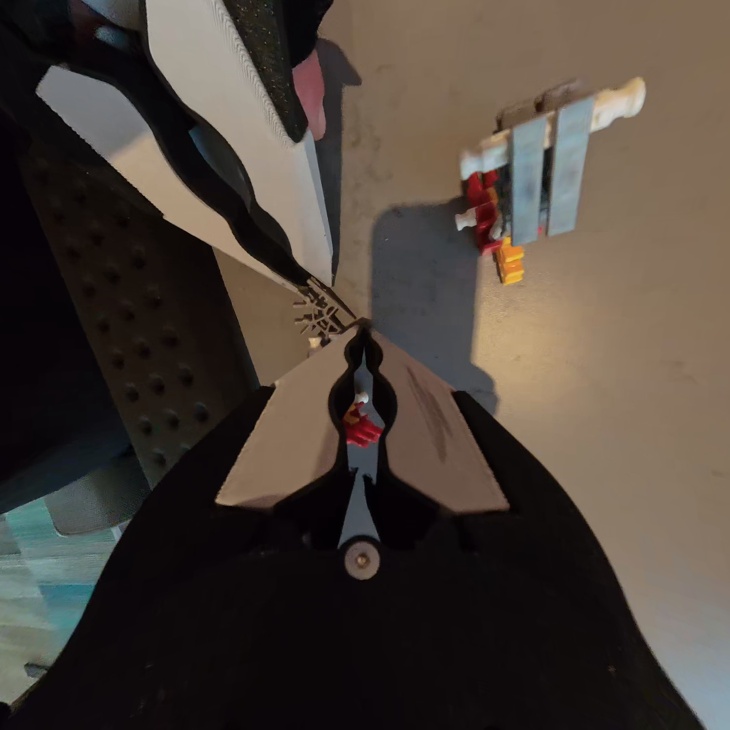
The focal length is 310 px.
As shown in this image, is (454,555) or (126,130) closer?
(454,555)

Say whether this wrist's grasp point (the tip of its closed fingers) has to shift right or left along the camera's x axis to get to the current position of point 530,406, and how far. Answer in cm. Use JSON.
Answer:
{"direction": "right", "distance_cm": 7.4}

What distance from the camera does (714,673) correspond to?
5.39 inches

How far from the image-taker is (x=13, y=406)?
7.91 inches

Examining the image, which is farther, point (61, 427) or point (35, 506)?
point (35, 506)

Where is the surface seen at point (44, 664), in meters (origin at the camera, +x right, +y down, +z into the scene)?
(-2.051, 1.917, 1.961)

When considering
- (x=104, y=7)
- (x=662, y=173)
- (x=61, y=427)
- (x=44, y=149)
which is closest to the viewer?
(x=104, y=7)

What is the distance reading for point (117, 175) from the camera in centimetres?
10.6

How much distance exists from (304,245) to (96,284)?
0.451ft

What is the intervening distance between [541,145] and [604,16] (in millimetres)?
101

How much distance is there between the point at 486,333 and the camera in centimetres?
13.8

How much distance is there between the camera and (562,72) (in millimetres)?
113

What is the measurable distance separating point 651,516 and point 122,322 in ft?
0.916

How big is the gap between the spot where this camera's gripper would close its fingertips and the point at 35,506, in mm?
2426

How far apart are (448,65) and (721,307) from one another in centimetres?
13.9

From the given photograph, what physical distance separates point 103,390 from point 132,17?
0.252 metres

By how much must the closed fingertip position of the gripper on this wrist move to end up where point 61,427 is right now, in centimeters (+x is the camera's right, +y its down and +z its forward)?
(-23.2, 6.2, 8.0)

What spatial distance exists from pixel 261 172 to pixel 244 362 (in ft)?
0.328

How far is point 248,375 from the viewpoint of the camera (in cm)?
17.1

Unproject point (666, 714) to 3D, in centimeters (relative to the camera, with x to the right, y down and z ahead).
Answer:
(3.9, 4.5, 4.0)

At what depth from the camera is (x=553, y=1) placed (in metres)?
0.110

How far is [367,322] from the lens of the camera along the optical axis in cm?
15.3

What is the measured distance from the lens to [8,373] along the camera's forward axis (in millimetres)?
195

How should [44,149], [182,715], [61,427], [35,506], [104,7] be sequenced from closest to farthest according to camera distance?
1. [182,715]
2. [104,7]
3. [44,149]
4. [61,427]
5. [35,506]

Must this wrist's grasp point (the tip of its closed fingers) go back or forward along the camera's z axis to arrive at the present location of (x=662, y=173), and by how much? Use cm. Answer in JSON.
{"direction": "back", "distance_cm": 4.2}

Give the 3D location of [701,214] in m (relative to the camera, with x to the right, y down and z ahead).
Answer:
(0.120, -0.054, 0.109)

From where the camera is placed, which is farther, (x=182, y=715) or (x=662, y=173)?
(x=662, y=173)
